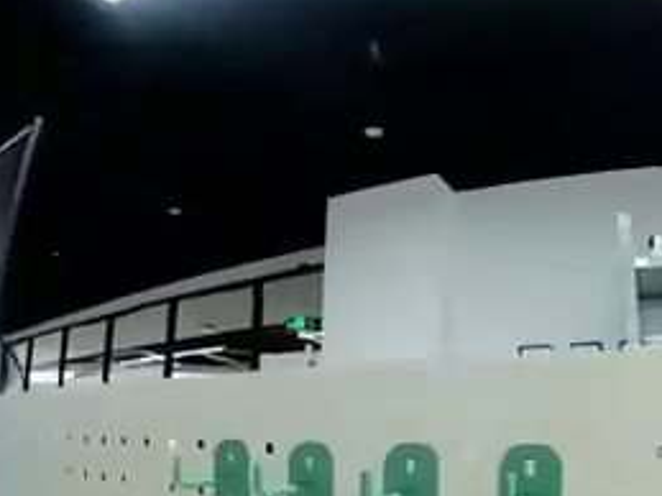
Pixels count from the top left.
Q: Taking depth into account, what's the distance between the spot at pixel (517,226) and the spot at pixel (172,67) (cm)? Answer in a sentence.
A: The segment joining the spot at pixel (517,226) and the spot at pixel (172,67) has a length of 196.9 centimeters.
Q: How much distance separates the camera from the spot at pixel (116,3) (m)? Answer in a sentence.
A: The z-distance from the camera to the spot at pixel (116,3) is 1.876 meters.
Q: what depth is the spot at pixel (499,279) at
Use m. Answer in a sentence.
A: Seen from the camera, the spot at pixel (499,279) lies at a depth of 2.809 meters.
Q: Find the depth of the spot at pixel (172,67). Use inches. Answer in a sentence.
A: The depth of the spot at pixel (172,67) is 97.1 inches.
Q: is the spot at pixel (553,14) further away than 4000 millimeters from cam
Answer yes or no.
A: no
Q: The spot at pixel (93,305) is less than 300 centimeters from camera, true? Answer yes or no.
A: no
